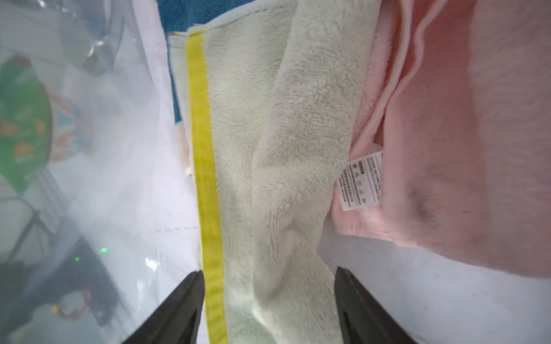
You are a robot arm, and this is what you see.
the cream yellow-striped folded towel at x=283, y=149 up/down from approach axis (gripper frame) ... 4.7 centimeters up.
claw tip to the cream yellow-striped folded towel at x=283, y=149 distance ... 6.8 centimeters.
